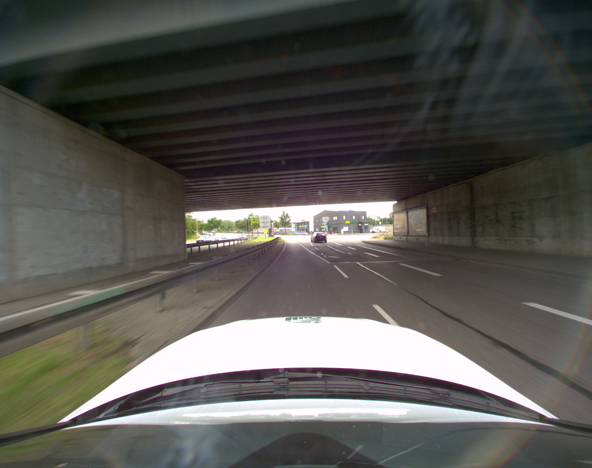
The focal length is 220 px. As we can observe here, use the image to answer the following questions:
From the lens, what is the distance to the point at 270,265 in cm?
1070

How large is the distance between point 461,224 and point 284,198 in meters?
15.6

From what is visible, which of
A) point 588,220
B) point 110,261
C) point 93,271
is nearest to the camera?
point 93,271

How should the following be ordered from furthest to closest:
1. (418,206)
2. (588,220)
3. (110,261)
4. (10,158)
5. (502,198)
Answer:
(418,206), (502,198), (588,220), (110,261), (10,158)

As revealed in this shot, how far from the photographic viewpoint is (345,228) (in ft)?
225

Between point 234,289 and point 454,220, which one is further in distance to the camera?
point 454,220

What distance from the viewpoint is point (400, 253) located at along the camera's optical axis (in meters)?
14.8

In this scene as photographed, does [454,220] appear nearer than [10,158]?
No

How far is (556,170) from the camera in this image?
10300mm

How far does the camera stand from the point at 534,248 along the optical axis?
449 inches

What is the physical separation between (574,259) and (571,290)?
572 cm

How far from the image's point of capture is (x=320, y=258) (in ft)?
43.1

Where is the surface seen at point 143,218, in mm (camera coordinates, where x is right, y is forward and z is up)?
(-6500, 9202, 595)

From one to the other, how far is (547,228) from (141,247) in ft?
60.8

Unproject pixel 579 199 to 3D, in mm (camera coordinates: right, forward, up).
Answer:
(11957, 9477, 1419)

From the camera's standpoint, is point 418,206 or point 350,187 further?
point 418,206

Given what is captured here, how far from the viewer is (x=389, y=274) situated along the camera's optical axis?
819 cm

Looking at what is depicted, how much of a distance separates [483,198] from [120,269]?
19.8m

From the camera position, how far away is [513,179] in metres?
12.4

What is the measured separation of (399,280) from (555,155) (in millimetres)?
10662

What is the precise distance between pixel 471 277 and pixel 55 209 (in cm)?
1236

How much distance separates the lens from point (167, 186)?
35.6ft

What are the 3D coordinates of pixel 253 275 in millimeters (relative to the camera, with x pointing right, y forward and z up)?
(-1600, 7602, -1444)
